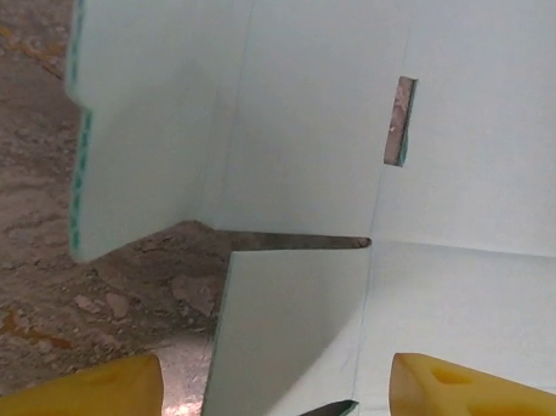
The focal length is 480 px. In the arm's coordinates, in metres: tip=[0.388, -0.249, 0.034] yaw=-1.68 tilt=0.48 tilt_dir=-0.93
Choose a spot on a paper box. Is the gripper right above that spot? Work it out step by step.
Paper box: pixel (244, 45)
Going straight down, the gripper lands at: (252, 353)
Gap right in the picture ≈ -0.001 m
Gap up in the picture ≈ 0.066 m
Picture right, in the arm's axes = (cos(yaw), sin(yaw)) = (cos(-1.68), sin(-1.68)) = (-0.109, -0.994)
Picture up, in the arm's axes = (-sin(yaw), cos(yaw)) = (0.994, -0.109)
Move = gap right × picture right + gap up × picture up = -0.001 × (-0.109, -0.994) + 0.066 × (0.994, -0.109) = (0.066, -0.006) m
New position = tip + move = (0.388, -0.249) + (0.066, -0.006) = (0.454, -0.255) m
Length of the move = √(0.066² + (-0.006)²) = 0.066 m
Lined up (within 0.02 m)? 0.066 ≥ 0.02, so no
